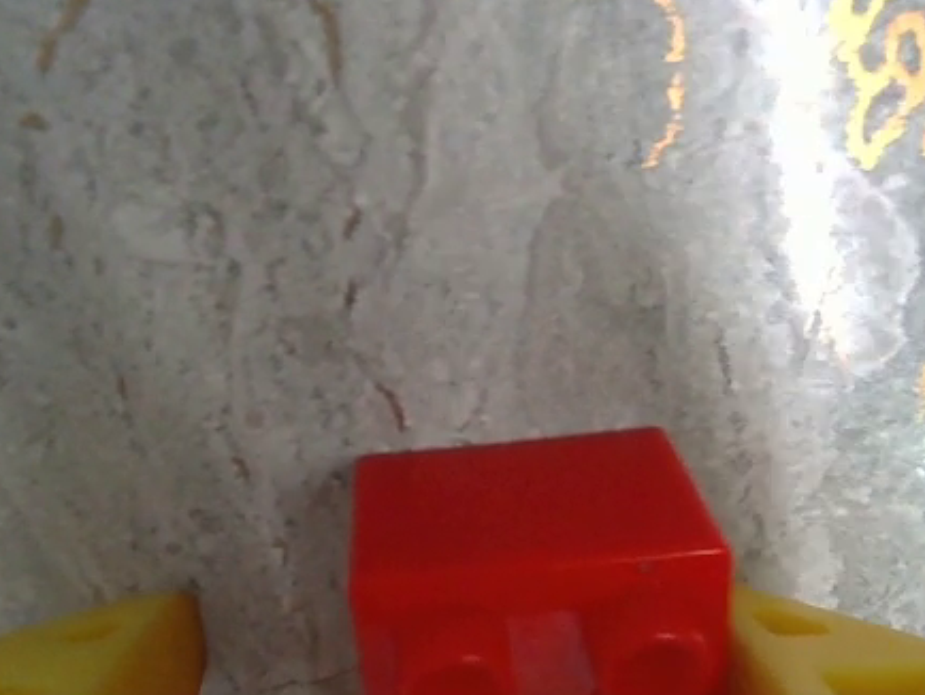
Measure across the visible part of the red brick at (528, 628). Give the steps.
Actual size ≈ 3.1 cm
Endpoints: (356, 628), (729, 628)
Apparent size = 729 - 356 = 373 px
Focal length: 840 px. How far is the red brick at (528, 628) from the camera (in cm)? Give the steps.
Distance from the camera = focal length × actual size / apparent size = 840 × 3.1 / 373 = 7.0 cm
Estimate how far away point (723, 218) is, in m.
0.076
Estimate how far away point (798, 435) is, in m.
0.085
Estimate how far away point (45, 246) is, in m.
0.074
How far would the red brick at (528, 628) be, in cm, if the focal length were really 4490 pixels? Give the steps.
Distance from the camera = focal length × actual size / apparent size = 4490 × 3.1 / 373 = 37.3 cm
